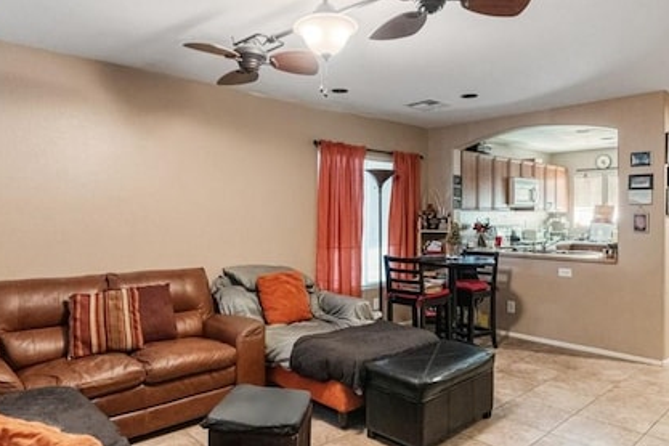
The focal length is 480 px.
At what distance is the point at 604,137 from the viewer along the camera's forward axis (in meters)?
6.99

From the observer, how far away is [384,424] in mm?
2887

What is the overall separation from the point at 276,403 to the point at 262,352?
117cm

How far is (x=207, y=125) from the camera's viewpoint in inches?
168

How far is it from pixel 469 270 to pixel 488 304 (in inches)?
32.3

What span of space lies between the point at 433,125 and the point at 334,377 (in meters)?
3.97

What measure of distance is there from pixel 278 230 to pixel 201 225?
2.66ft

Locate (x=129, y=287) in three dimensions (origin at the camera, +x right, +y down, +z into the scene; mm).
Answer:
(-1452, 464, 3423)

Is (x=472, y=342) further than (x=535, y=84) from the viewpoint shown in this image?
Yes

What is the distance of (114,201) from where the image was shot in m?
3.73

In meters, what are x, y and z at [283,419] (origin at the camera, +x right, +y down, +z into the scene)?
(-0.23, 0.89, 2.15)

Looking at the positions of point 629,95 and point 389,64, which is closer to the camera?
point 389,64

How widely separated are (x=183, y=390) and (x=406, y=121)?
405cm

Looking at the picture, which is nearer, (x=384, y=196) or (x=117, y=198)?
(x=117, y=198)

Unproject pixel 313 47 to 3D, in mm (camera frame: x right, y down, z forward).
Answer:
(-91, -775, 2163)

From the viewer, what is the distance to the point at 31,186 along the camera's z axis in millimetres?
3355

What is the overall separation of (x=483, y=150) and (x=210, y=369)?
16.9ft

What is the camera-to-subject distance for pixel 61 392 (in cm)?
246

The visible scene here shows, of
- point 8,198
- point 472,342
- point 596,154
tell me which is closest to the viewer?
point 8,198

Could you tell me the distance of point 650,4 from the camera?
2.58 m

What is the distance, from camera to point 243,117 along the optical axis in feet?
14.8

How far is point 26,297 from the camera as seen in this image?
310 centimetres

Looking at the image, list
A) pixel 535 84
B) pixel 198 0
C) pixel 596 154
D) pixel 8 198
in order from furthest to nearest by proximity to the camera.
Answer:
pixel 596 154 > pixel 535 84 > pixel 8 198 > pixel 198 0
